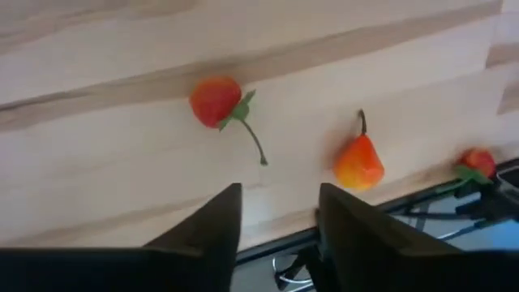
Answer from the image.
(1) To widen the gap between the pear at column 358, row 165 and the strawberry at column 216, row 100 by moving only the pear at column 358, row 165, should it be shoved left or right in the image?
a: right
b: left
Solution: a
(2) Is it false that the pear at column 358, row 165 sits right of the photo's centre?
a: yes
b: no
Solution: b
